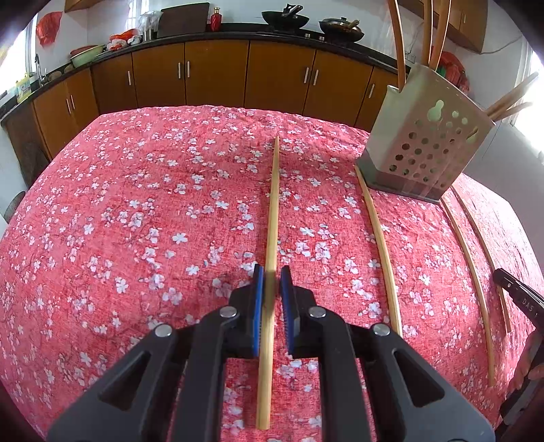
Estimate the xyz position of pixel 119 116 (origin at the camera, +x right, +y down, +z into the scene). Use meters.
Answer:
(-0.265, -0.184, 0.258)

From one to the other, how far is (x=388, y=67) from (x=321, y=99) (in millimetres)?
526

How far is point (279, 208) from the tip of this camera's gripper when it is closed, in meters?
0.061

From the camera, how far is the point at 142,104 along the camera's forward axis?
41.91 inches

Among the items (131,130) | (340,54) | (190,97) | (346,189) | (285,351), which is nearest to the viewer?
(285,351)

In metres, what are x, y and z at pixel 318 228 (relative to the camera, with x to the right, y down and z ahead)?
(0.037, 0.005, 0.162)

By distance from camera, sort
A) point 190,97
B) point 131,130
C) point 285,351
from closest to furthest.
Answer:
1. point 285,351
2. point 131,130
3. point 190,97

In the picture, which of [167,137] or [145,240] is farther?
[167,137]

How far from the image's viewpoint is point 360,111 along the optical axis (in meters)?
1.177

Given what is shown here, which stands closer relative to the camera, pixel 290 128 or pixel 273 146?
pixel 273 146

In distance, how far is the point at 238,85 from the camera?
1058 millimetres

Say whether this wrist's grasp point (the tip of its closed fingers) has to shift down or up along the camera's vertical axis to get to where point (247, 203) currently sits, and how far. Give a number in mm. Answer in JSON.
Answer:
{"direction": "up", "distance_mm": 50}

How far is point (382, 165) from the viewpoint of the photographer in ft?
0.616

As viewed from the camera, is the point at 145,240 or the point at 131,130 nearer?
the point at 145,240

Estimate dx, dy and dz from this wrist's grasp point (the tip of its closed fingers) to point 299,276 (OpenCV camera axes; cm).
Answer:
(1.9, 0.1, 0.4)

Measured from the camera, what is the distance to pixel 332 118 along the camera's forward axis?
1.241 metres

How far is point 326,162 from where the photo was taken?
0.225 meters

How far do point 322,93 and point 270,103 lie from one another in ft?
1.102

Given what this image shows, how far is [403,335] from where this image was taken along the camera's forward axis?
0.111 m

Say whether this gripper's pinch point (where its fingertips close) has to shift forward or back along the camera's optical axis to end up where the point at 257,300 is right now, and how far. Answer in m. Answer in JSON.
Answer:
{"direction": "back", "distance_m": 0.047}

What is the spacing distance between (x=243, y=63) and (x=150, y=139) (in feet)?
3.583

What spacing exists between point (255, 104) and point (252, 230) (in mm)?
1261

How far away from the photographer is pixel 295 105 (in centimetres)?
117.3

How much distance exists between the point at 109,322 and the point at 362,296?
17.1cm

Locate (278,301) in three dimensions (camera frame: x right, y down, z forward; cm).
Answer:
(0.4, 4.8, 11.9)

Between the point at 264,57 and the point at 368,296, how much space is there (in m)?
1.272

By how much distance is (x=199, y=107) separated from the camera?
283 mm
